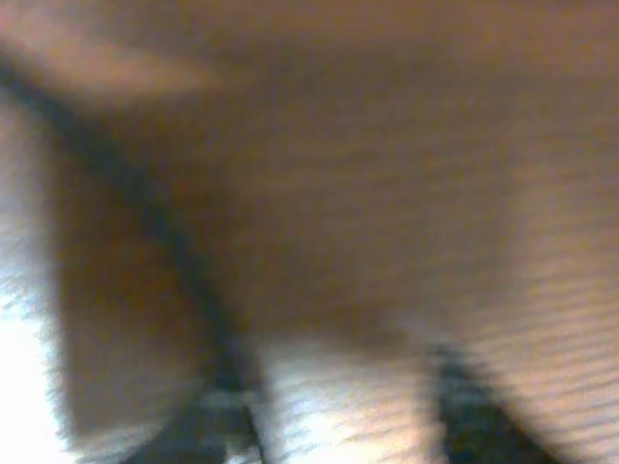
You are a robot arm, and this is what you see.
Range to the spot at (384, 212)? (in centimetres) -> 10.2 centimetres
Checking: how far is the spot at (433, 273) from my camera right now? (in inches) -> 4.3 inches
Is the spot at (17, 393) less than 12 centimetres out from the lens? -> Yes
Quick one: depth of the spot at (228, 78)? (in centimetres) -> 9.0 centimetres
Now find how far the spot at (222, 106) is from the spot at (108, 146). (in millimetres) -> 22 millimetres
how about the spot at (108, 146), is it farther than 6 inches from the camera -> No
